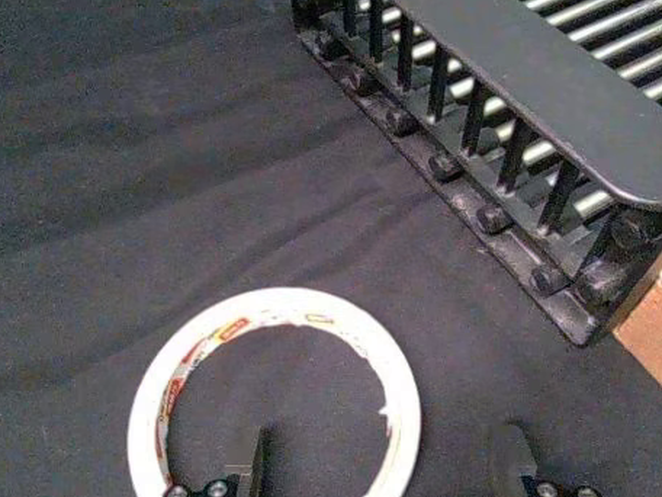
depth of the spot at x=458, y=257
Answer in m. It's roughly 0.219 m from the lens.
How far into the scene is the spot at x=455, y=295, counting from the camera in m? About 0.209 m from the camera.
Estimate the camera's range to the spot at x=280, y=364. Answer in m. Looks like 0.198 m.
